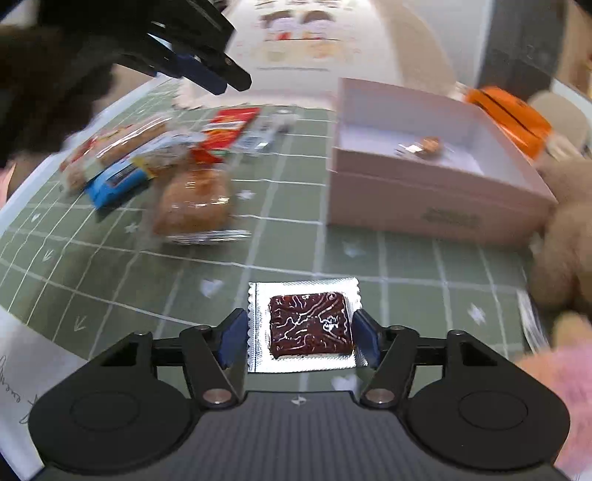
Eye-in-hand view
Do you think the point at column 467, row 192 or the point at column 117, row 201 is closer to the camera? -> That's the point at column 467, row 192.
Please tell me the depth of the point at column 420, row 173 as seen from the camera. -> That's 16.6 centimeters.
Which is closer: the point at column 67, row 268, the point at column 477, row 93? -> It's the point at column 67, row 268.
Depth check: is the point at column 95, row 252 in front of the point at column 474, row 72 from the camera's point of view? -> Yes.
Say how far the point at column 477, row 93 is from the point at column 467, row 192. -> My estimate is 28.0 centimeters.
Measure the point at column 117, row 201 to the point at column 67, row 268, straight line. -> That's roughly 9.0 centimeters.
